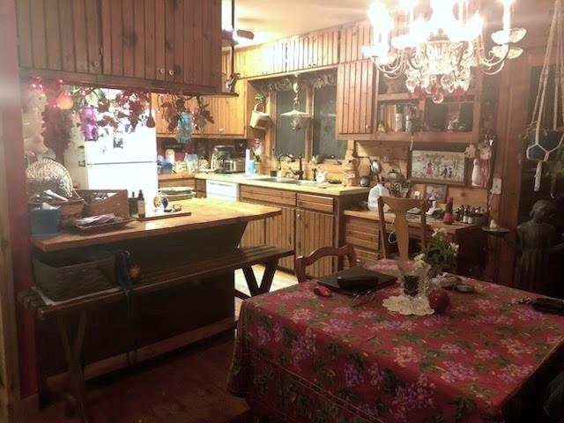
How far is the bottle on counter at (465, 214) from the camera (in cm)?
369.7
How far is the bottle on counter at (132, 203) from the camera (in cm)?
288.1
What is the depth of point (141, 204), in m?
2.852
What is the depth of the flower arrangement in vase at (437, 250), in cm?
199.0
